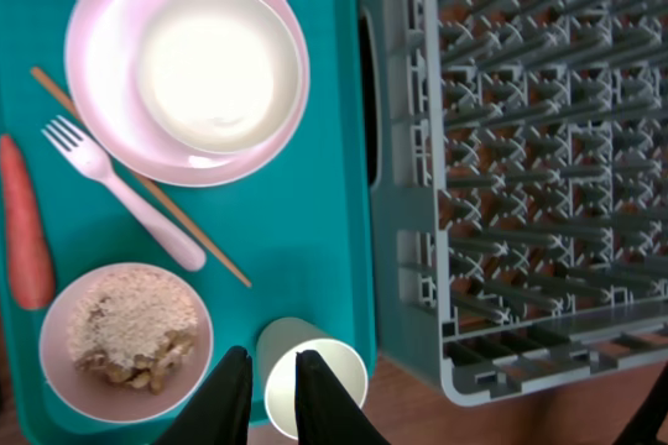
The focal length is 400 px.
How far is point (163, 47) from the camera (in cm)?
27.6
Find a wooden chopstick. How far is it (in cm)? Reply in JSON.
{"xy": [38, 73], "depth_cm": 30.2}
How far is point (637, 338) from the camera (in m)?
0.369
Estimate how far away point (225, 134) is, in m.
0.291
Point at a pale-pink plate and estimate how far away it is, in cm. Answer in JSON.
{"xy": [107, 20], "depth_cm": 30.1}
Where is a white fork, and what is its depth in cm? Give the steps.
Location: (82, 152)
Opposite edges: (51, 121), (199, 269)
Apparent size = √((199 − 51)² + (269 − 121)²) = 209 px
True size ≈ 16.3 cm
Distance from the camera = focal length × true size / apparent size = 400 × 16.3 / 209 = 31.2 cm
